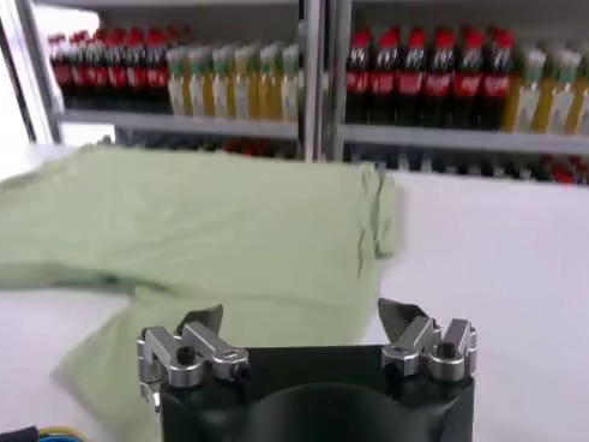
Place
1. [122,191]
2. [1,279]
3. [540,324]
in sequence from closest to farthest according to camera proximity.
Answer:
[540,324] < [1,279] < [122,191]

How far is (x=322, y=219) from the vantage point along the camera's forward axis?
16.51 inches

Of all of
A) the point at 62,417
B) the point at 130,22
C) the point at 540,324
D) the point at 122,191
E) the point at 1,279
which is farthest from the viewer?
the point at 130,22

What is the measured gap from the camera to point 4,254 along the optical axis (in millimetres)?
368

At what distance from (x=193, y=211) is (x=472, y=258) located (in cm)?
28.4

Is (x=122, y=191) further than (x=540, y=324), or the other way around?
(x=122, y=191)

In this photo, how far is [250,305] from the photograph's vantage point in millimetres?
318

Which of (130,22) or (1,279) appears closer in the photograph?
(1,279)

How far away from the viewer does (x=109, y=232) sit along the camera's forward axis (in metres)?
0.40

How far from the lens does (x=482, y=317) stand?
30.4 cm

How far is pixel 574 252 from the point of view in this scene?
1.209 feet

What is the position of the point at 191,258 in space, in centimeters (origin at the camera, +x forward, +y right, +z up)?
(36.7, -9.5, -3.5)

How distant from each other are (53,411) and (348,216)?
30.1cm

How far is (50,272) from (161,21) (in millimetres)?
976

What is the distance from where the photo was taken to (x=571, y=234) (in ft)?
1.29

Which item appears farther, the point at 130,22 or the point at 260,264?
the point at 130,22

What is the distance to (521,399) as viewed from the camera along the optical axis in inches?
9.75

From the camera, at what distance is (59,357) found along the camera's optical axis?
279mm

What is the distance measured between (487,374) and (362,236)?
0.17 meters

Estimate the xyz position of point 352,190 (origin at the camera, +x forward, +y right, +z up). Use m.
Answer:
(0.471, 0.068, 0.036)

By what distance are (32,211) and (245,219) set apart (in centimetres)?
23.5

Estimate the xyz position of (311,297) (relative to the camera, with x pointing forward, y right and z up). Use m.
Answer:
(0.325, 0.014, -0.062)

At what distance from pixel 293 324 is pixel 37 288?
0.22 metres
